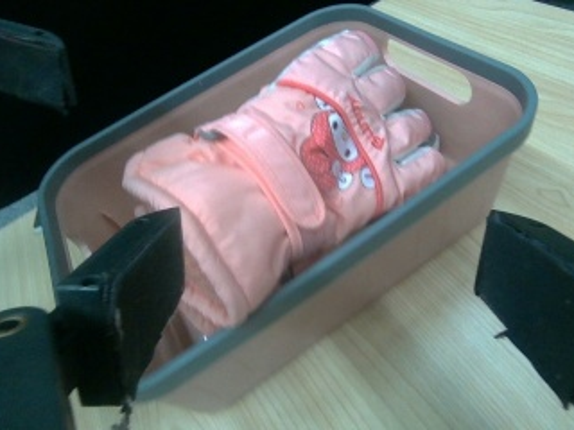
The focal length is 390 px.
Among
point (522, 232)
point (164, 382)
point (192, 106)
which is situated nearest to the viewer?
point (522, 232)

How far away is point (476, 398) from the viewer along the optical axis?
20.0 centimetres

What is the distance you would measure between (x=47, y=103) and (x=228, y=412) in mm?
187

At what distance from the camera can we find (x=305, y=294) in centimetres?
17.1

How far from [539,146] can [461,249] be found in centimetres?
10.8

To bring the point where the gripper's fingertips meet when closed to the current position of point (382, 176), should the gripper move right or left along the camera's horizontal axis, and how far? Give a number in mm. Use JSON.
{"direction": "right", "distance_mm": 40}

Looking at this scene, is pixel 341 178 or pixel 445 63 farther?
pixel 445 63

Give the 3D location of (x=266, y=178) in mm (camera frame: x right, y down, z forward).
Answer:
(-9, -16, 166)

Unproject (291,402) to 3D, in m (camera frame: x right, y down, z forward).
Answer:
(0.003, 0.107, 0.223)

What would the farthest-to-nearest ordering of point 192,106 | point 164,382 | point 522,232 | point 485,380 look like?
point 192,106, point 485,380, point 164,382, point 522,232

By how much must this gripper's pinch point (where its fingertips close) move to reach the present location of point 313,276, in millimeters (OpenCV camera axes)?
(1, 20, 55)

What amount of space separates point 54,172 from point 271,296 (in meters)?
0.20

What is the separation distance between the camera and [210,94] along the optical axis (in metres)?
0.30

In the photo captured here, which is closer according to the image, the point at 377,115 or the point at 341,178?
the point at 341,178

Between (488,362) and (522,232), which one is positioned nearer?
(522,232)

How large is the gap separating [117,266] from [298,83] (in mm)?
161

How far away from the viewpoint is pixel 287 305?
0.553ft

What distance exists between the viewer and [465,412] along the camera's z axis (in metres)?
0.20

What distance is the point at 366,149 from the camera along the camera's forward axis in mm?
204

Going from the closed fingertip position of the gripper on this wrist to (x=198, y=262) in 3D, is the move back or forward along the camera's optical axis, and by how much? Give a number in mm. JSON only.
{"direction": "forward", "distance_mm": 39}

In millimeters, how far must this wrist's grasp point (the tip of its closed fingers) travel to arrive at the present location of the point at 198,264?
61

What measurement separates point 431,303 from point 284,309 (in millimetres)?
112

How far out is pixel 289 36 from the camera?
0.998ft

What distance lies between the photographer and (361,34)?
238 mm

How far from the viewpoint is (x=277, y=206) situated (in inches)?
6.50

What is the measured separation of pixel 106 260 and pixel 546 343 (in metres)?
0.08

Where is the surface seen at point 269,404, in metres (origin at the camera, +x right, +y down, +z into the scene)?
(-0.010, 0.109, 0.225)
